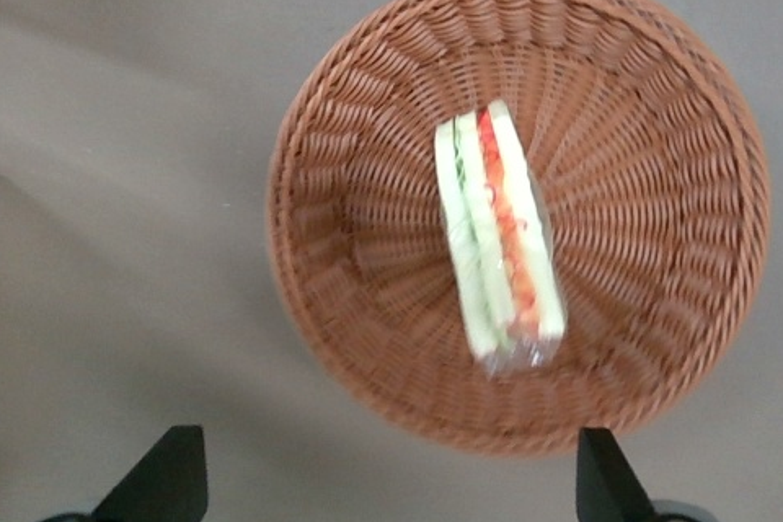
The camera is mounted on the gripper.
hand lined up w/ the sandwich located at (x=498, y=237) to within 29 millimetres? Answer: No
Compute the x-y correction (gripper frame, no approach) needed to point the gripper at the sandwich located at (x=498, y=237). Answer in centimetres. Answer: 4.2 to the right, then 2.3 up
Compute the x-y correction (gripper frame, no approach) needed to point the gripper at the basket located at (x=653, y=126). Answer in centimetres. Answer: 14.4 to the right, then 7.9 up
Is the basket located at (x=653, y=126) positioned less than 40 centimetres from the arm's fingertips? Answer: Yes
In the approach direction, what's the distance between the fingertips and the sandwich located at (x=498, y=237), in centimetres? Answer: 17.0
